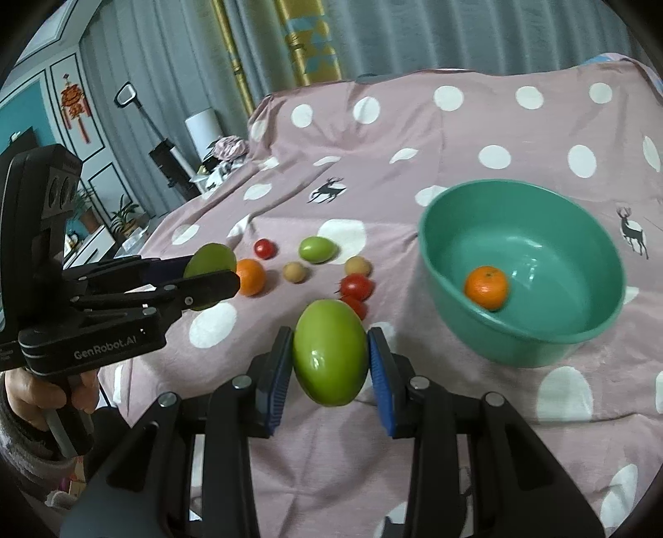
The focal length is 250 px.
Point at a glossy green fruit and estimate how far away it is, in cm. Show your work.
Position in the image: (330, 348)
Edges: (293, 353), (368, 353)
Apparent size = 368 − 293 = 75 px
Real size ≈ 3.2 cm
Depth = focal length × real size / apparent size = 250 × 3.2 / 75 = 10.7 cm
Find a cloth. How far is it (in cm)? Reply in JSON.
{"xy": [346, 163], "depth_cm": 55.6}
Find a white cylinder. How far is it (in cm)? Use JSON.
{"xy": [203, 126], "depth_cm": 100.5}
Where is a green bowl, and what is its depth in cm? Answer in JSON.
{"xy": [500, 210], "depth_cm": 24.4}
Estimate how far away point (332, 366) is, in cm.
9.5
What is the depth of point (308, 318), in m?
0.11
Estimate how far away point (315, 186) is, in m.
0.50
